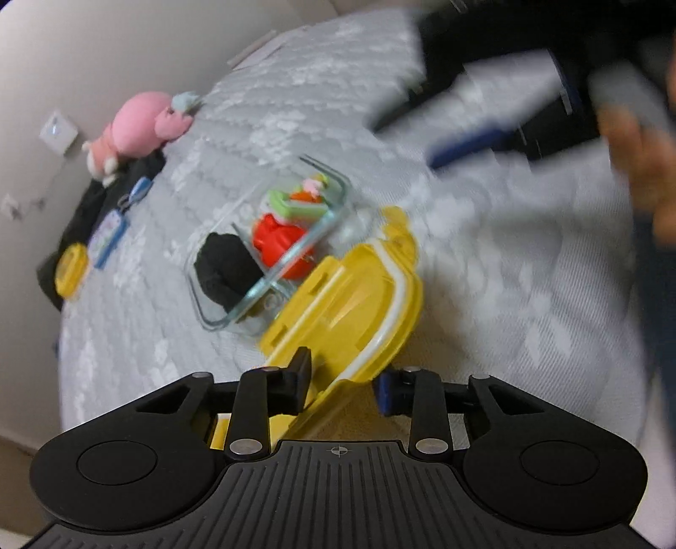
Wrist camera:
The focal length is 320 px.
Between point <524, 311> and point <522, 149>, the nearer to the camera turns out to be point <522, 149>.
Point <169, 310> sits 42.5 centimeters from the camera.
Seen from the camera, point <323, 27> lies at a depth of 102.4 centimeters.
Point <137, 101> lies at roughly 82.7 centimeters from the camera.
